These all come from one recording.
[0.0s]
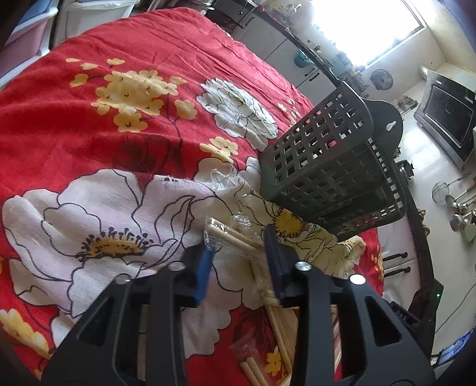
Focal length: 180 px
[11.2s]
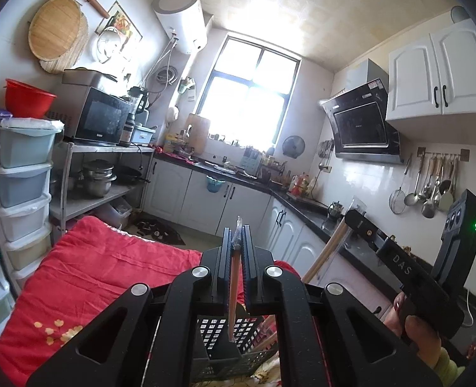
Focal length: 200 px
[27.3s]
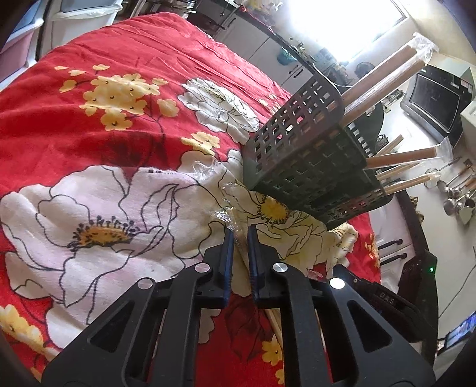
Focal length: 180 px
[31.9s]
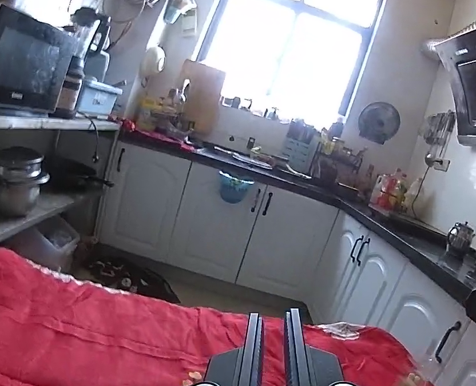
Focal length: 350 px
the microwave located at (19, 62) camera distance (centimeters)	77.9
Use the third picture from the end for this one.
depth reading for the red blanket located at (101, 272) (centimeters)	35.4
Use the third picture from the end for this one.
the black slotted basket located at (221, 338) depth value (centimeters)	25.5
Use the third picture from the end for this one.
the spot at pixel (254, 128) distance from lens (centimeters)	243.0
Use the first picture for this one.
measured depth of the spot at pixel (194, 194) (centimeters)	11.5
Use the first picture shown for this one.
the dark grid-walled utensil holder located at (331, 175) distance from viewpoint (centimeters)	12.8
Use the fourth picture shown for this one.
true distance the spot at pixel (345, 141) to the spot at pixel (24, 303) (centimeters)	221.4
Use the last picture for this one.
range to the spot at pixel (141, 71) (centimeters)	206.0
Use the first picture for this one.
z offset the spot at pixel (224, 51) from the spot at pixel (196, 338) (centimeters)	19.9
